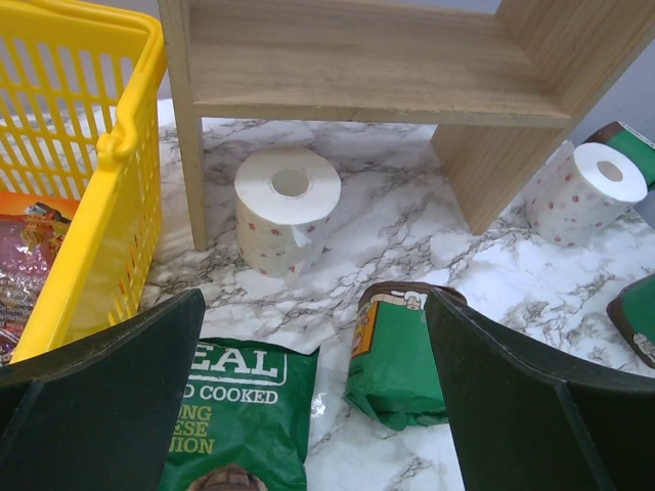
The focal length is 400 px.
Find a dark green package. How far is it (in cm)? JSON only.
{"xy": [394, 386], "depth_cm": 34.0}
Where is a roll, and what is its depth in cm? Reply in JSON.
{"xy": [288, 186], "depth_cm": 42.9}
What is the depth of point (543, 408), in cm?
7.0
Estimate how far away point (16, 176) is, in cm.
44.2
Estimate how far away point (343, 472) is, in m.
0.386
